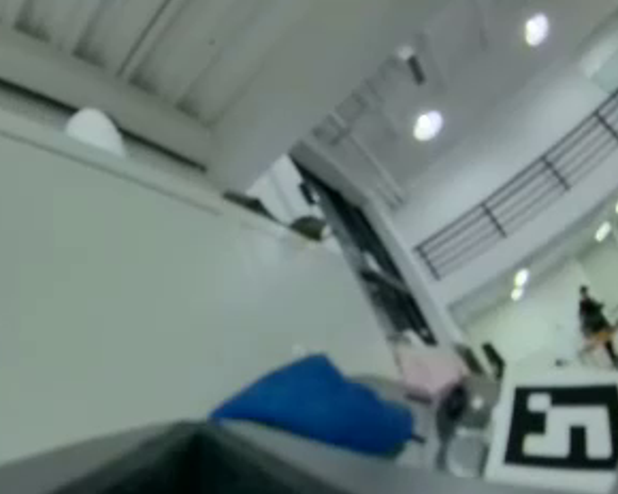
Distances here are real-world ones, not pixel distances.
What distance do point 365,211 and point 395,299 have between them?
2054 mm

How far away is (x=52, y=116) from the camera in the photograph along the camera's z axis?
82.2 cm

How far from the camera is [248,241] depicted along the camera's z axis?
0.348 m

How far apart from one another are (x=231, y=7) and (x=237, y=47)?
6.84 inches

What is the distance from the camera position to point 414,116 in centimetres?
549.4

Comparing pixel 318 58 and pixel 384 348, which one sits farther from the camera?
pixel 318 58

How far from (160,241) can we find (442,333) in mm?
5706

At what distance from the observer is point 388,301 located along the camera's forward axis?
4.287 metres

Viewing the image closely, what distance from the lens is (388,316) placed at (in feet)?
13.142

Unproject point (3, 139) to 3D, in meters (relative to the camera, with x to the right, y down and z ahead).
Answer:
(-0.205, -0.083, 0.151)

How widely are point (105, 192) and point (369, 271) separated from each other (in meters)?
3.699

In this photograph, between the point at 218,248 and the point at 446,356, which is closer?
the point at 218,248

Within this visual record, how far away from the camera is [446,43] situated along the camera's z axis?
4.530 meters

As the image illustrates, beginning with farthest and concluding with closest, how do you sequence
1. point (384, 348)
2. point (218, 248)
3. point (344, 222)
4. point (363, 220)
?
point (363, 220) → point (344, 222) → point (384, 348) → point (218, 248)

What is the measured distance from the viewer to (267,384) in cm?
17.0

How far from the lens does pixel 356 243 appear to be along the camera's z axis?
15.143 ft

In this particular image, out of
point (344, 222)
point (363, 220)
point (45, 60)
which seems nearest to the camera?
point (45, 60)

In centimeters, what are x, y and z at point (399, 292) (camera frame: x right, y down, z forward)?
(132.3, 64.8, 484.9)

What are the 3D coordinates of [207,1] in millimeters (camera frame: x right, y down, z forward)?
(-307, -933, 1009)

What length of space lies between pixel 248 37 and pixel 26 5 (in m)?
0.858

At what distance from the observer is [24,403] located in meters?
0.093

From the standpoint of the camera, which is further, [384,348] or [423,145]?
[423,145]

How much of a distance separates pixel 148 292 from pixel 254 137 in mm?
1246
